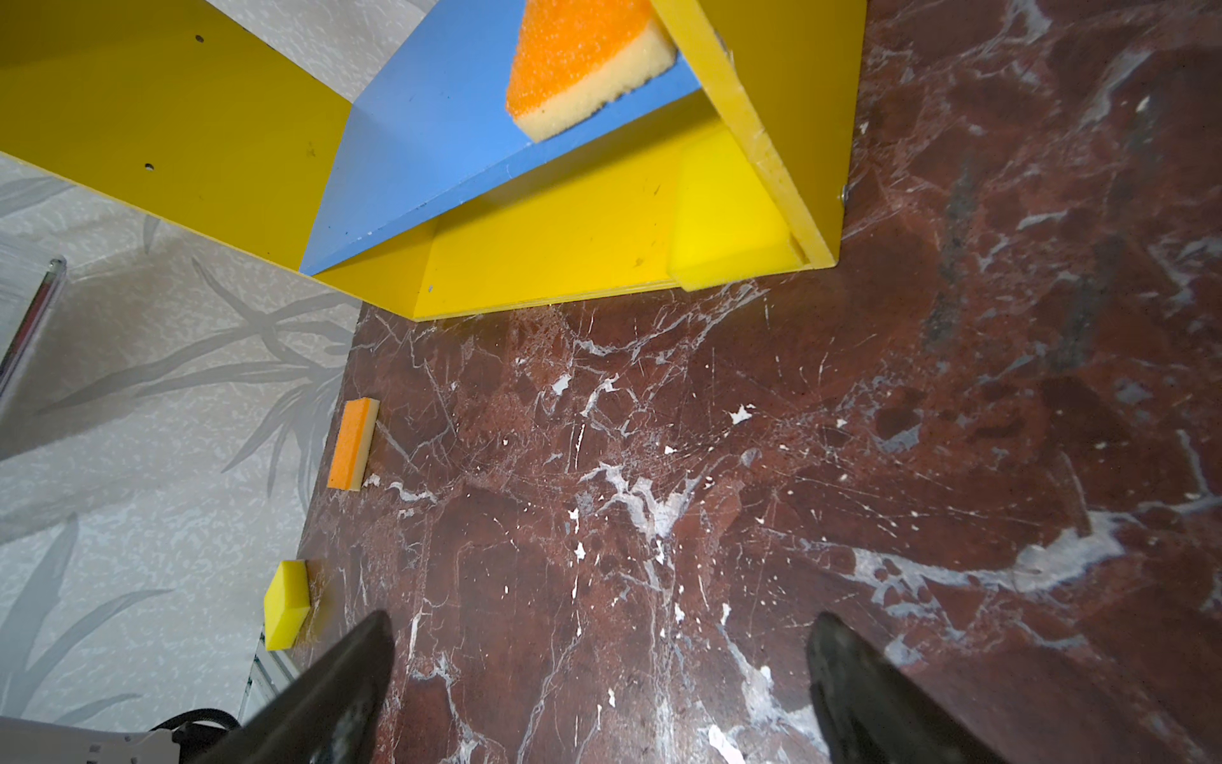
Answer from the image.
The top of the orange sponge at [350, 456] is 0.02 m above the work surface.
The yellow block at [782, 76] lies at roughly 0.17 m from the camera.
